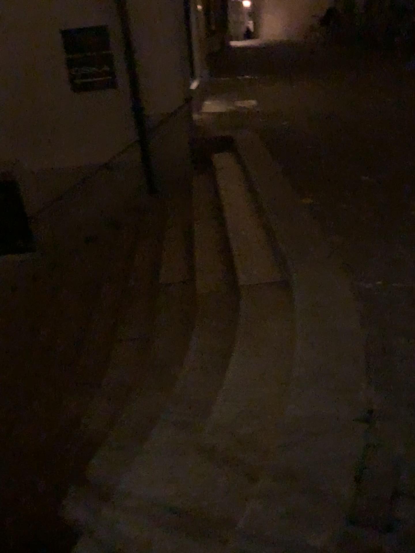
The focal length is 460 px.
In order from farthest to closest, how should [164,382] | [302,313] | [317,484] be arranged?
[164,382] > [302,313] > [317,484]

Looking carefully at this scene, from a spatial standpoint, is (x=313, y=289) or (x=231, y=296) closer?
(x=313, y=289)

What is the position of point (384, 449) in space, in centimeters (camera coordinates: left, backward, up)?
(-62, -158, -62)

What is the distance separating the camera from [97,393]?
10.4 feet

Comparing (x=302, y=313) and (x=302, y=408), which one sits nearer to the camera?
(x=302, y=408)

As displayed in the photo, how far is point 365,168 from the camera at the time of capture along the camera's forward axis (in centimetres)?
447

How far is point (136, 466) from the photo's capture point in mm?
2092

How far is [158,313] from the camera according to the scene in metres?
3.61

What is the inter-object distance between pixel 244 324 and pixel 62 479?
133 cm

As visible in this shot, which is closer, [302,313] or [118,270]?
[302,313]

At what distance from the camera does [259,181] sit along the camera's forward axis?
442 centimetres

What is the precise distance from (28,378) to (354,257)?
2.99 metres

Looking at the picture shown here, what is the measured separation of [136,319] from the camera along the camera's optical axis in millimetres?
3768

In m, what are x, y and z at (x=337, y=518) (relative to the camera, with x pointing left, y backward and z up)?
(-0.39, -1.38, -0.75)

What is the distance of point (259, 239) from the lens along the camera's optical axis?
358 centimetres

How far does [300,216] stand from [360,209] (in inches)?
18.6

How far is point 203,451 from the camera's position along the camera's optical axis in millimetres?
1878

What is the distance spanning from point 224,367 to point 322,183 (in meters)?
2.31

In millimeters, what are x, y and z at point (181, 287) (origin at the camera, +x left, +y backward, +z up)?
(202, -3705, -136)

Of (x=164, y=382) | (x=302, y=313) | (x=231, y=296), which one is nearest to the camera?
(x=302, y=313)

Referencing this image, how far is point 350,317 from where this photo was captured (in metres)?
2.29

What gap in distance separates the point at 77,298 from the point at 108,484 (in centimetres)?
294

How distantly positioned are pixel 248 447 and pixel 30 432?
2.02 meters
